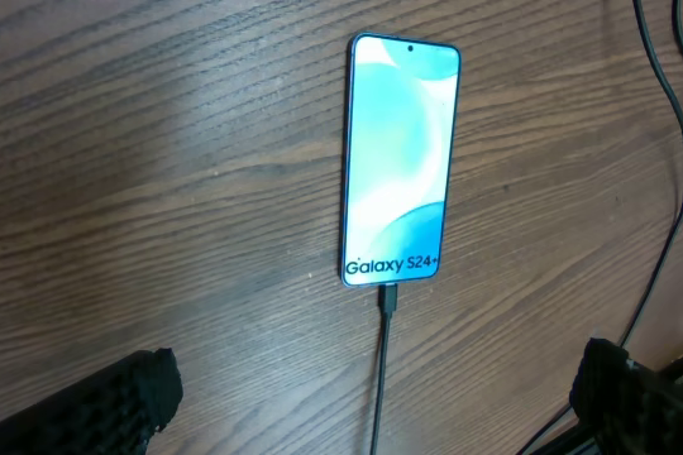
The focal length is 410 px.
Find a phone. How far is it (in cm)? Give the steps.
Pixel: (404, 70)
Opposite edges: (393, 282), (405, 38)
Span in pixels = sqrt((405 - 393)^2 + (282 - 38)^2) = 244 px
Real span: about 15.7 cm
Distance = focal length * real span / span in pixels = 410 * 15.7 / 244 = 26.4 cm
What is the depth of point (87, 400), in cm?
6.9
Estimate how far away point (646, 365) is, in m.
0.468
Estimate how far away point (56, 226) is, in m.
0.207
